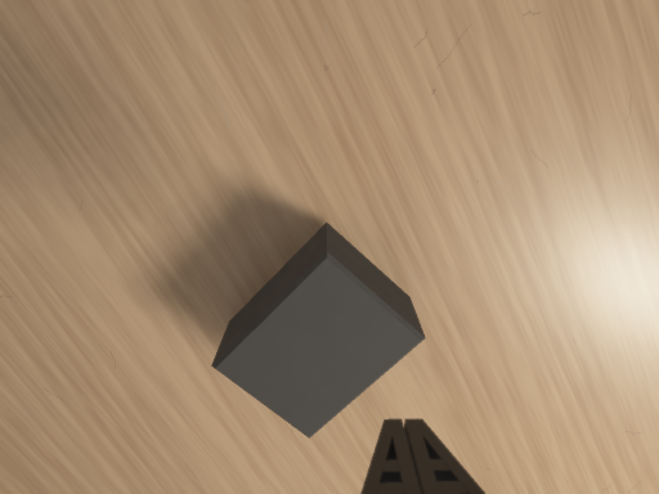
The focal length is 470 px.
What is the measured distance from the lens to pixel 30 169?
0.18m

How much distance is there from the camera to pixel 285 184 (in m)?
0.18

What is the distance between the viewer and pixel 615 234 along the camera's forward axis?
19.2cm

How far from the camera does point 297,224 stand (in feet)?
0.62

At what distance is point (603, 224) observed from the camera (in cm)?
19.1

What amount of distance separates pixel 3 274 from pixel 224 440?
0.407ft

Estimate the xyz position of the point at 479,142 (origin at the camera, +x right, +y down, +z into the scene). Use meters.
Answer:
(0.058, -0.040, 0.179)

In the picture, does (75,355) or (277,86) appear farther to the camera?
(75,355)

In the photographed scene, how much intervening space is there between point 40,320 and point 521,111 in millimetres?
219

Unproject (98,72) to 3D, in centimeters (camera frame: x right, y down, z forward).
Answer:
(-8.4, -6.4, 17.0)

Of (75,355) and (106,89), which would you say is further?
(75,355)

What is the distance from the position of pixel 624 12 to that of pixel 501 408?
0.17m

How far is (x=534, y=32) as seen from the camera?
0.545 ft

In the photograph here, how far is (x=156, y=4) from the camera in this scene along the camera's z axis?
163 millimetres

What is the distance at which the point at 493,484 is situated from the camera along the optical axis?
23.9cm

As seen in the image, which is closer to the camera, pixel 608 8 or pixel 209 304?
pixel 608 8

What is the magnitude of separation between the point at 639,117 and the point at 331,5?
0.402 ft
